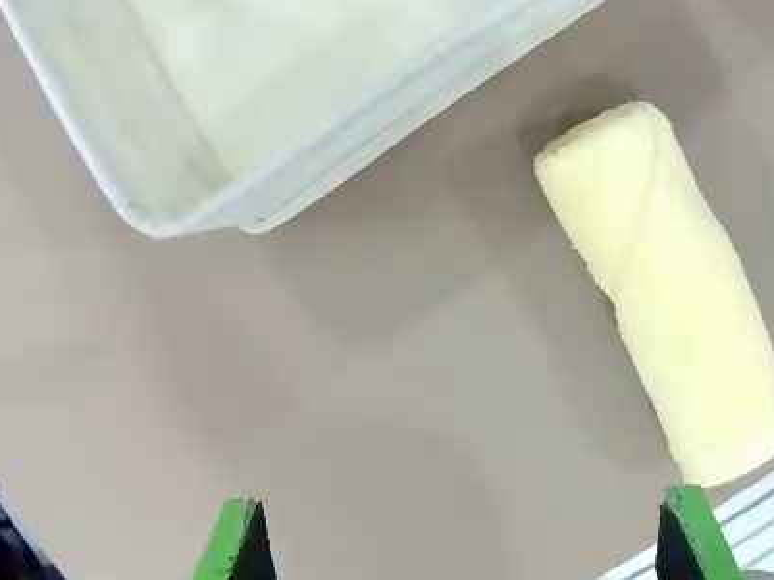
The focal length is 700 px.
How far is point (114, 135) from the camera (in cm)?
30.2
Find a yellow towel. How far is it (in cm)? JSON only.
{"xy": [615, 178], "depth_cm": 33.6}
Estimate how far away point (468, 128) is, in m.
0.401
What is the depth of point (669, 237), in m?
0.338
